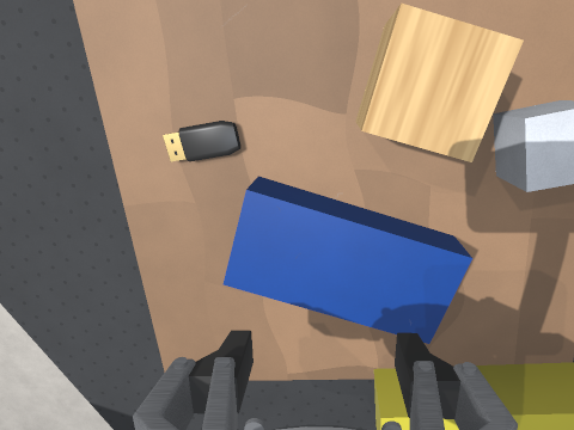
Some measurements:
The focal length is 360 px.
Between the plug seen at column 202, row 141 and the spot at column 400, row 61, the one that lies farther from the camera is the plug seen at column 202, row 141.
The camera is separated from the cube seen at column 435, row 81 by 13 cm.
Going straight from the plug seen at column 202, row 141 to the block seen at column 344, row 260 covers 9 cm.
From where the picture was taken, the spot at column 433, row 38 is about 13 cm away.
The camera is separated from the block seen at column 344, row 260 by 18 cm.
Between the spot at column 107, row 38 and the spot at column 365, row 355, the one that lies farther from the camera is the spot at column 365, row 355.
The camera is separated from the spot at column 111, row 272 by 23 cm.
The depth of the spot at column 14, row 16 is 19 cm.
